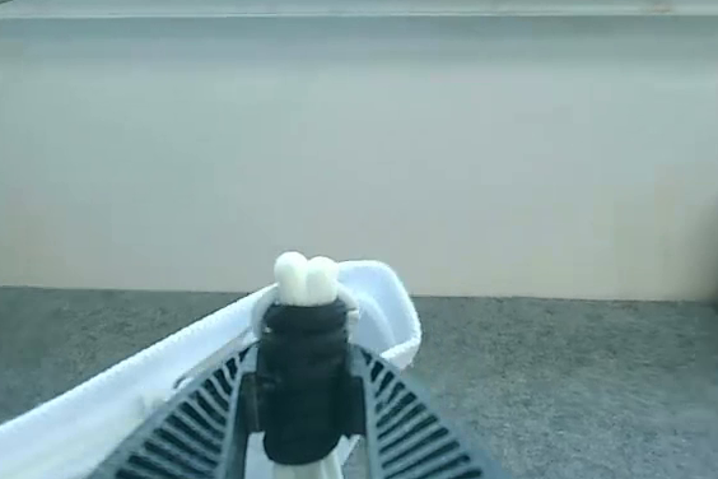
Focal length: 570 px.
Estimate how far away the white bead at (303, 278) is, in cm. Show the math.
Actual span ~ 1.2 cm
Endpoints: (275, 278), (337, 278)
Apparent span = 337 - 275 = 62 px
Distance = focal length * actual span / apparent span = 570 * 1.2 / 62 = 11.0 cm
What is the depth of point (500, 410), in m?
0.390
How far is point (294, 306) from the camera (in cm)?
11.1
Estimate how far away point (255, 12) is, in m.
0.409
